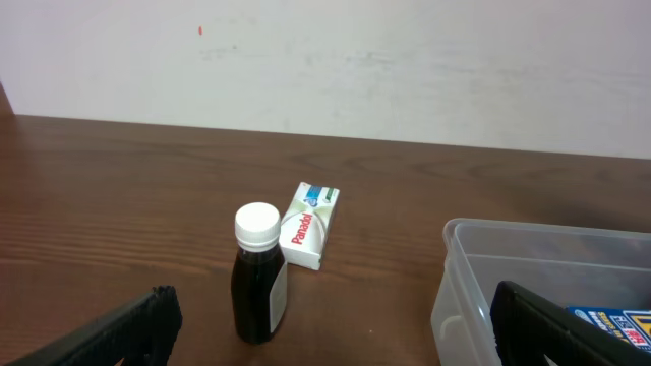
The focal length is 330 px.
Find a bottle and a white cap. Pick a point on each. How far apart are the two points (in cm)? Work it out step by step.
Bottle: at (258, 279), depth ≈ 22.3 cm
White cap: at (256, 217), depth ≈ 21.8 cm
Gap in the image plane ≈ 4.3 cm
Depth gap = 22.3 - 21.8 = 0.5 cm
Straight-line distance = √(gap in the image plane² + depth gap²) = √(4.3² + 0.5²) = 4.3 cm
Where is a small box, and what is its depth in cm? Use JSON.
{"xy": [306, 223], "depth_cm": 34.7}
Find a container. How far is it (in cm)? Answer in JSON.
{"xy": [582, 265], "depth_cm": 26.5}
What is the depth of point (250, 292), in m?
0.226
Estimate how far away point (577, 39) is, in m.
0.520
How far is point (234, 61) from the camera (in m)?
0.548
